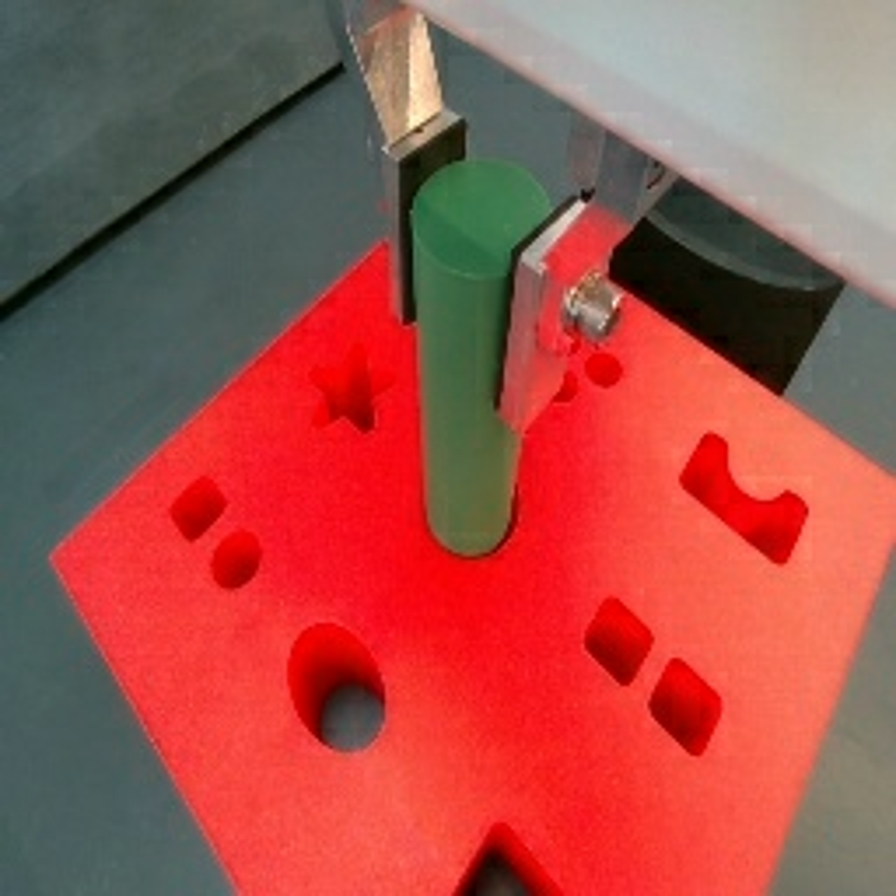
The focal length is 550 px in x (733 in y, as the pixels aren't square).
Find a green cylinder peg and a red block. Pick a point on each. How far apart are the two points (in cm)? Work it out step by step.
Green cylinder peg: at (460, 351), depth ~ 13.0 cm
Red block: at (246, 614), depth ~ 18.8 cm
Difference in the image plane ~ 9.3 cm
Depth difference = 18.8 - 13.0 = 5.8 cm
Distance = sqrt(difference in the image plane**2 + depth difference**2) = sqrt(9.3**2 + 5.8**2) = 11.0 cm
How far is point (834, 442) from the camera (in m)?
0.211
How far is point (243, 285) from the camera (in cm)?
33.3
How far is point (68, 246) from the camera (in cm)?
33.9
